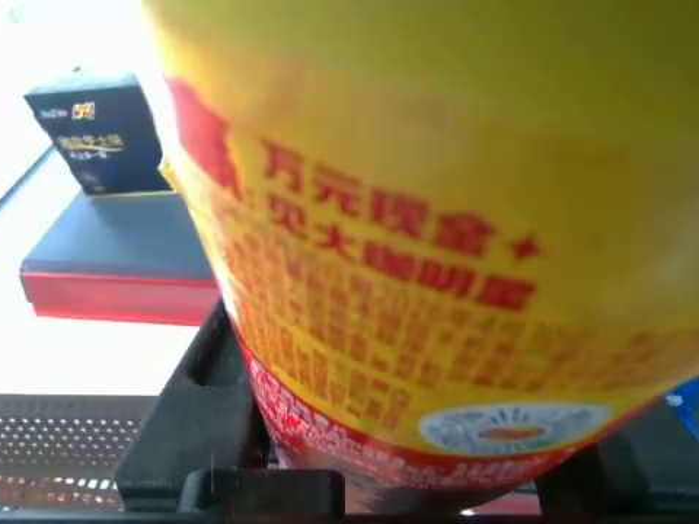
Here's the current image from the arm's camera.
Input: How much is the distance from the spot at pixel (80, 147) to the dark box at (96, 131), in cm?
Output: 2.6
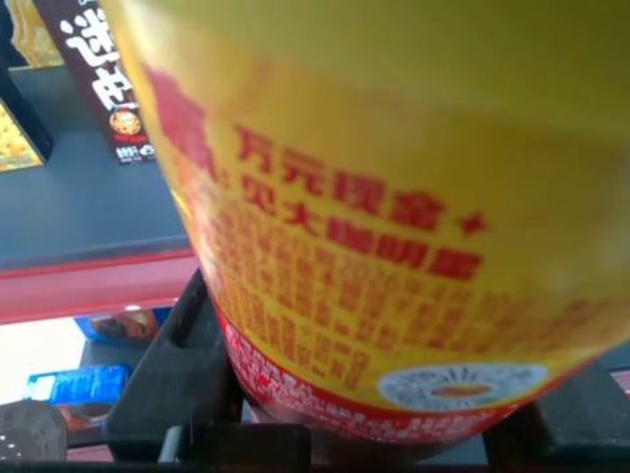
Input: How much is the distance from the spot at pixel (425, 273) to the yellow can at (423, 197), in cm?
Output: 0.8
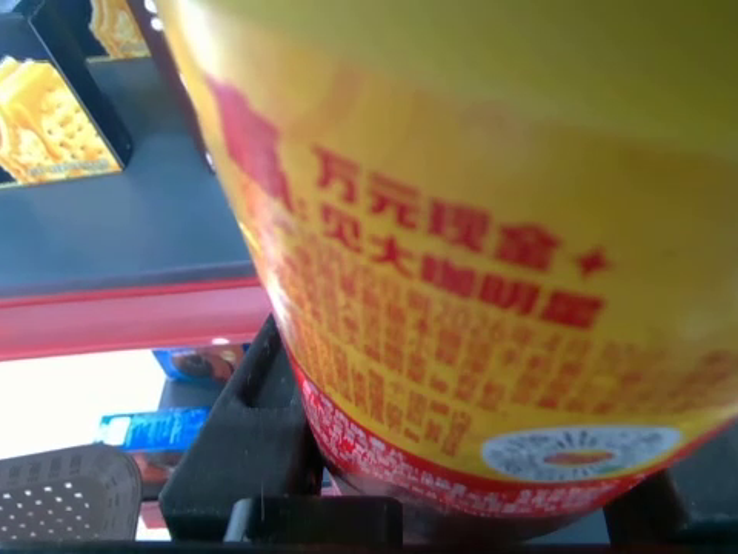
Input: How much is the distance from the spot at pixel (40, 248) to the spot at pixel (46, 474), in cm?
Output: 13.2
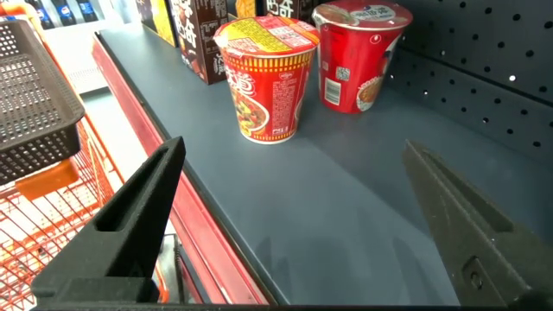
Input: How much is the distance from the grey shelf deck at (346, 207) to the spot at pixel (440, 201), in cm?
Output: 16.3
